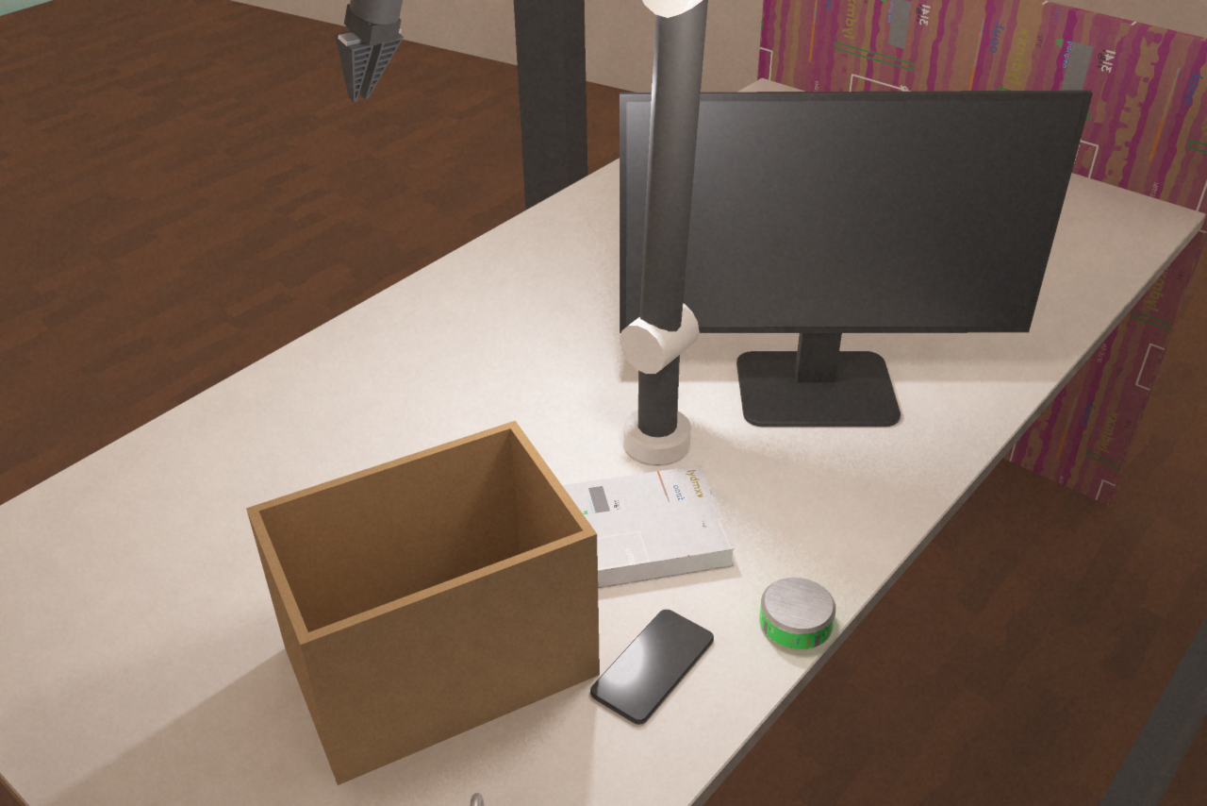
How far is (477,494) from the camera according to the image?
1314 mm

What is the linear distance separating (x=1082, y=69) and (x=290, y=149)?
2616mm

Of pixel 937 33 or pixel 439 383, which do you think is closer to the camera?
pixel 439 383

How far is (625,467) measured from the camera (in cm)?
155.8

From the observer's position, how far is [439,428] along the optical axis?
162.5 centimetres

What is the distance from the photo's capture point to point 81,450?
2.680 m

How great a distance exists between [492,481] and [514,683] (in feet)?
0.745

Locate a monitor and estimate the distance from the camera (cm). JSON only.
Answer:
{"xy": [856, 228], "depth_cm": 151.2}

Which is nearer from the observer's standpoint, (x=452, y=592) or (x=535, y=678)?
(x=452, y=592)

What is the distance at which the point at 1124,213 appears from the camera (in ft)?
6.804

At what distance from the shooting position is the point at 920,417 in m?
1.634

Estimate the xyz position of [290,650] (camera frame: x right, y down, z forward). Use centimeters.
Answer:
(-32.9, 26.1, 122.4)

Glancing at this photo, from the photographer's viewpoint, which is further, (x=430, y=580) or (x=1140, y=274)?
(x=1140, y=274)

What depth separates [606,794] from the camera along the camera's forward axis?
117.3 cm

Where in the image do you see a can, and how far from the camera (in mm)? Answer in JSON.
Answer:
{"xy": [797, 612], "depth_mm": 1311}

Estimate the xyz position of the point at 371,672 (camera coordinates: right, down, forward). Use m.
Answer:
(-0.222, 0.257, 1.111)

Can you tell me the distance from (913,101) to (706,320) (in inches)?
15.58

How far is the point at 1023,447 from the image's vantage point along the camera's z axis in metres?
2.579

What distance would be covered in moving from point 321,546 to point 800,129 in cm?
75.3
